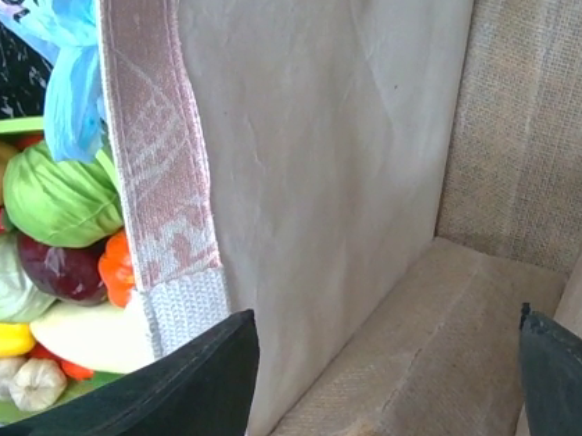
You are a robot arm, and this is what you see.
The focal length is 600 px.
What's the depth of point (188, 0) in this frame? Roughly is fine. Around 7 inches.
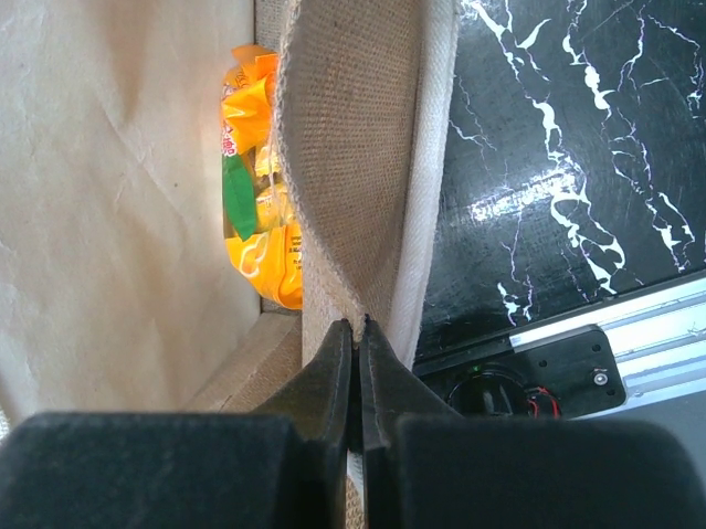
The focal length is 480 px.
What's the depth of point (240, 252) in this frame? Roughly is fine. Around 11 inches.
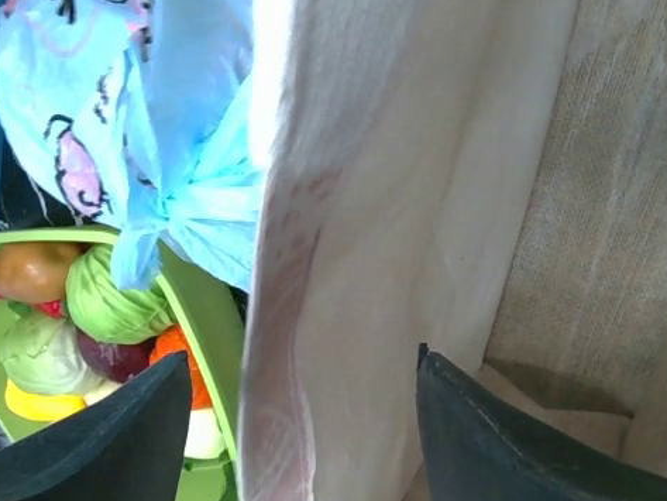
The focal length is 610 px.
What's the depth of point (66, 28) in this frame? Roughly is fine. Around 10 inches.
